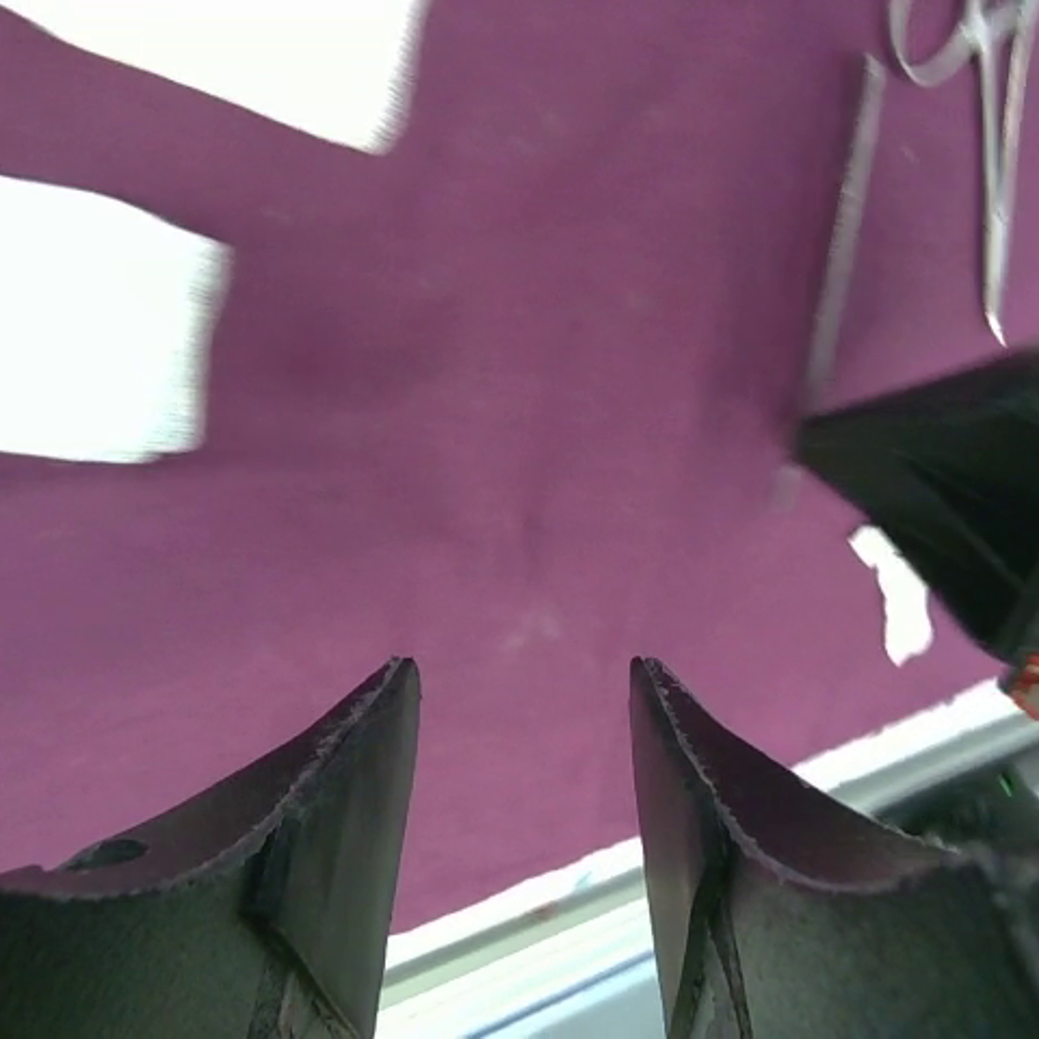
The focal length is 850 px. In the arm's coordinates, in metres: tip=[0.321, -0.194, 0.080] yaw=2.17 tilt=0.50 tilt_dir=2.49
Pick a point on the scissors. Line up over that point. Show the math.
Scissors: pixel (970, 44)
Where the gripper would land: (402, 474)
Offset right in the picture ≈ 0.148 m
Offset up in the picture ≈ 0.077 m
Picture right, in the arm's axes = (cos(yaw), sin(yaw)) = (cos(2.17), sin(2.17)) = (-0.564, 0.826)
Picture up, in the arm's axes = (-sin(yaw), cos(yaw)) = (-0.826, -0.564)
Move = offset right × picture right + offset up × picture up = 0.148 × (-0.564, 0.826) + 0.077 × (-0.826, -0.564) = (-0.147, 0.079) m
Goal = tip + move = (0.321, -0.194) + (-0.147, 0.079) = (0.174, -0.115) m
Distance to move = √((-0.147)² + 0.079²) = 0.167 m
Lined up before the move (within 0.02 m)? 0.167 ≥ 0.02, so no
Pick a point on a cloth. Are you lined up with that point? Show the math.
Cloth: pixel (507, 347)
Where the gripper would land: (402, 474)
Offset right in the picture ≈ 0.027 m
Offset up in the picture ≈ 0.025 m
Picture right, in the arm's axes = (cos(yaw), sin(yaw)) = (cos(2.17), sin(2.17)) = (-0.564, 0.826)
Picture up, in the arm's axes = (-sin(yaw), cos(yaw)) = (-0.826, -0.564)
Move = offset right × picture right + offset up × picture up = 0.027 × (-0.564, 0.826) + 0.025 × (-0.826, -0.564) = (-0.036, 0.008) m
Goal = tip + move = (0.321, -0.194) + (-0.036, 0.008) = (0.285, -0.186) m
Distance to move = √((-0.036)² + 0.008²) = 0.037 m
Lined up (within 0.02 m)? 0.037 ≥ 0.02, so no
